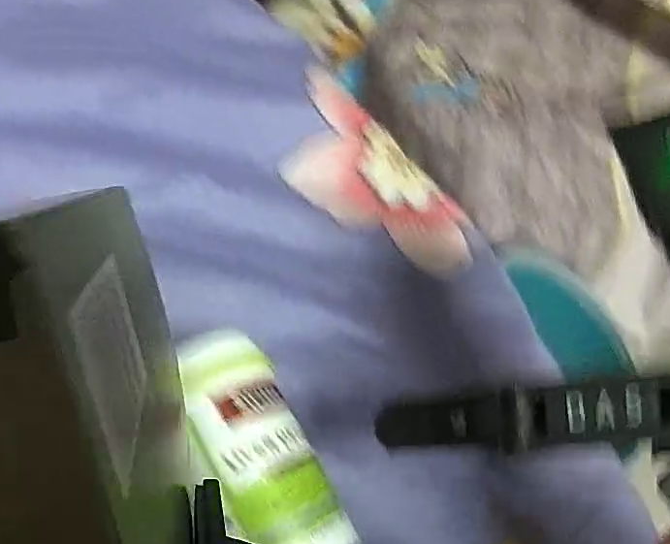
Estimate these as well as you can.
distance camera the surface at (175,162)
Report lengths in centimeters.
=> Approx. 32.5 centimeters.
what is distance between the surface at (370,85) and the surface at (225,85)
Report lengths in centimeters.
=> Approx. 32.8 centimeters.
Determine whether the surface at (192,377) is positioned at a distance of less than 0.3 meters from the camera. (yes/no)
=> Yes.
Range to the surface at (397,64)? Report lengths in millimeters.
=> Approx. 644 millimeters.
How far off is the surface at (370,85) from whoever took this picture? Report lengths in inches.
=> Approx. 26.2 inches.
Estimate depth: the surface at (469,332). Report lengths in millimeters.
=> Approx. 352 millimeters.
